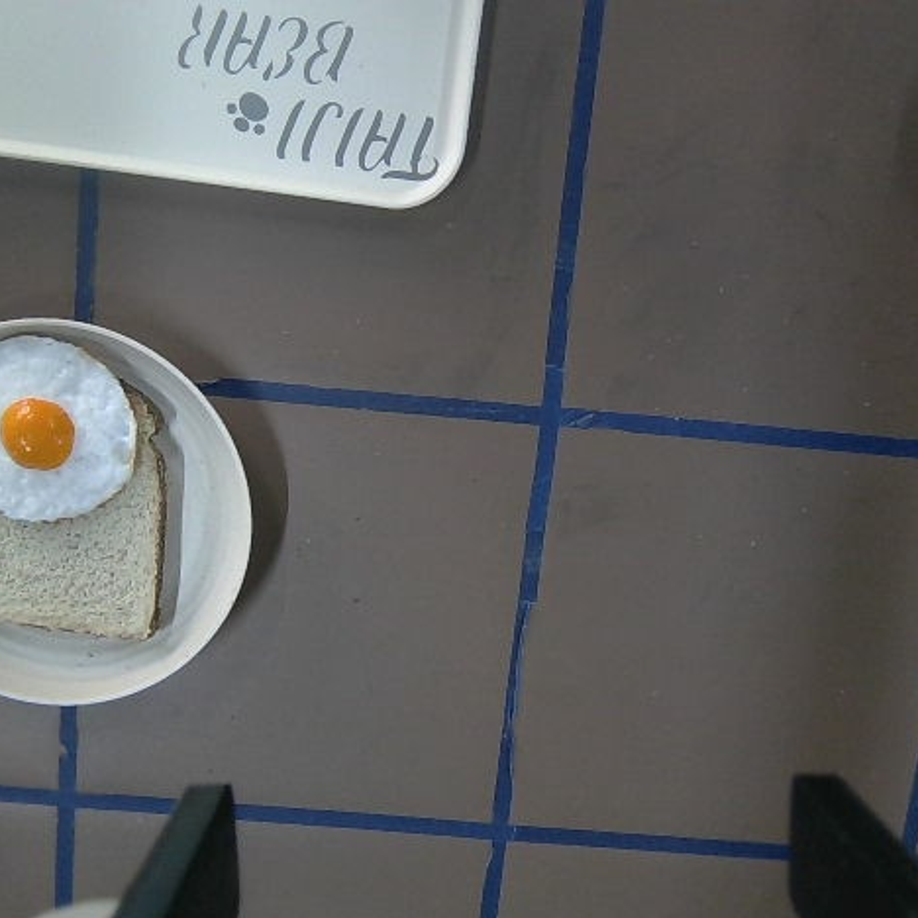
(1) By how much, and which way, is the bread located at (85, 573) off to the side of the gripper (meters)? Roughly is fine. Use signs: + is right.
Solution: -0.20
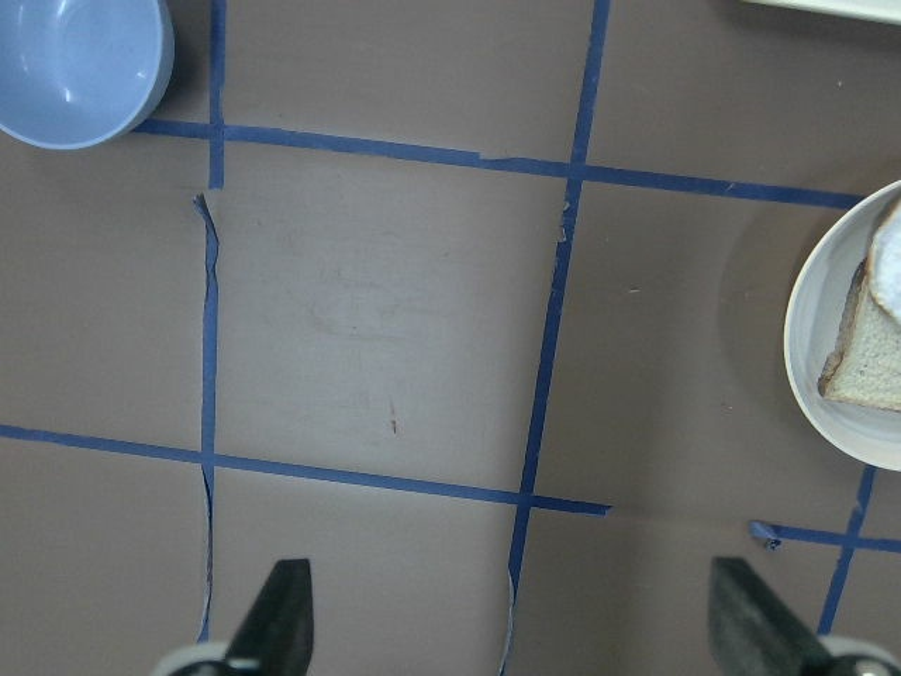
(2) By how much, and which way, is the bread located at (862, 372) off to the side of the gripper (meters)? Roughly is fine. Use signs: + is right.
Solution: 0.25
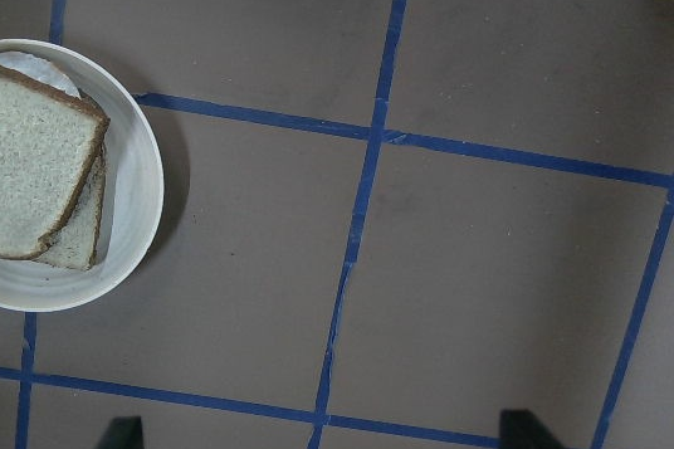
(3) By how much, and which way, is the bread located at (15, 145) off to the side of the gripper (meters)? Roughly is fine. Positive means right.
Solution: -0.19
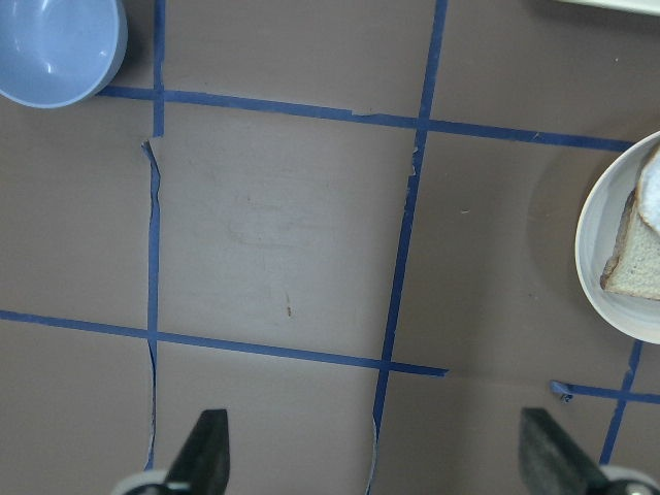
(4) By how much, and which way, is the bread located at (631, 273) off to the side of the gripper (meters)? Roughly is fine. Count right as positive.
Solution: 0.25
